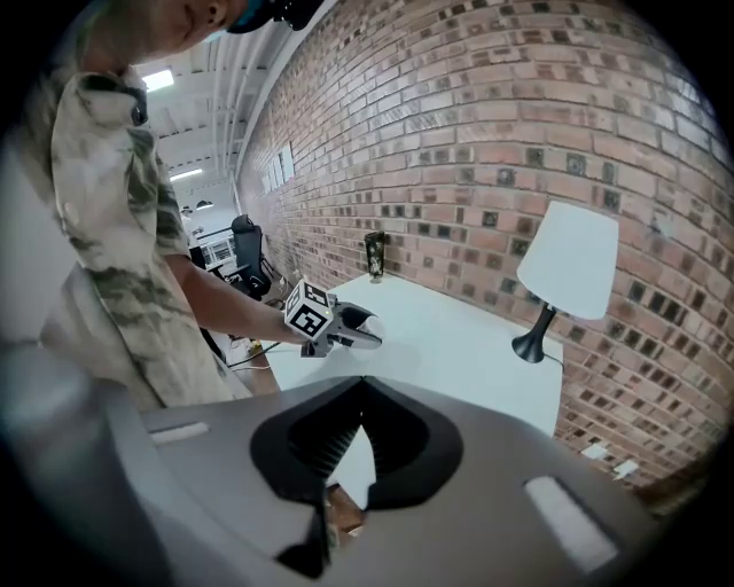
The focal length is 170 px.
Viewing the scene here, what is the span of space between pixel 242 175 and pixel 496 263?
5.024 m

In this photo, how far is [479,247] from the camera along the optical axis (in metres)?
0.464

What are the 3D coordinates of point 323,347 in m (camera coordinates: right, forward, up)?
(-0.084, 0.326, -0.113)

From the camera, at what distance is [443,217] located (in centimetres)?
51.6

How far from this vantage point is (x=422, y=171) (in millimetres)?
497

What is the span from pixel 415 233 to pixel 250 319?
59.0 cm

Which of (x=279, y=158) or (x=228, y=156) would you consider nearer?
(x=279, y=158)

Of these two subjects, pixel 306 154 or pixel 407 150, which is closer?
pixel 407 150

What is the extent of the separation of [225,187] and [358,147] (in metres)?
5.042

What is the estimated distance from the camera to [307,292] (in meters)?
0.295

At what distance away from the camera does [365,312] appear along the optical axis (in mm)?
407

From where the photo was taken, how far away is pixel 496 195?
0.371 m

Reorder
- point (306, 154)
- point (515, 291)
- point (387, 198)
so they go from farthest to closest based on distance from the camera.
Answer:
point (306, 154) > point (387, 198) > point (515, 291)

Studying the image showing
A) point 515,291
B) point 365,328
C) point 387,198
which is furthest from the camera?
point 387,198

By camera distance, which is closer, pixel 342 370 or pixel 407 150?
pixel 342 370

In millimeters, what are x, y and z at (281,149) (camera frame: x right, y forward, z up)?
(-750, 1181, 1245)

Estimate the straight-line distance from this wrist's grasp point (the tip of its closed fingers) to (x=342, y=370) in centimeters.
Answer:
30.7

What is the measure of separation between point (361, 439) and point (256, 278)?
175.9 centimetres

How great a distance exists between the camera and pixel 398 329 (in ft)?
1.597

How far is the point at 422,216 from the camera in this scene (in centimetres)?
57.2

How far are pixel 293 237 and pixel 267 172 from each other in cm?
91.6

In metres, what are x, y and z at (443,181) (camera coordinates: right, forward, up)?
(0.240, 0.464, 0.342)

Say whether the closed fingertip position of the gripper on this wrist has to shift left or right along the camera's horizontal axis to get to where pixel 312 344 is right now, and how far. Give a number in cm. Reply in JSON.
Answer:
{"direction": "left", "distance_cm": 10.5}

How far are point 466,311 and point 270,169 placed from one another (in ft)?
7.283

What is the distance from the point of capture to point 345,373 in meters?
0.372

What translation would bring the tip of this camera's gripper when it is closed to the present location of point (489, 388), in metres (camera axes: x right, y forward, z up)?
(0.267, 0.188, -0.155)

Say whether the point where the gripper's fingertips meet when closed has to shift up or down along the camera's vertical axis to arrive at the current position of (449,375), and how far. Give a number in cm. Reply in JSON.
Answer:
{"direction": "down", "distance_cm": 13.5}
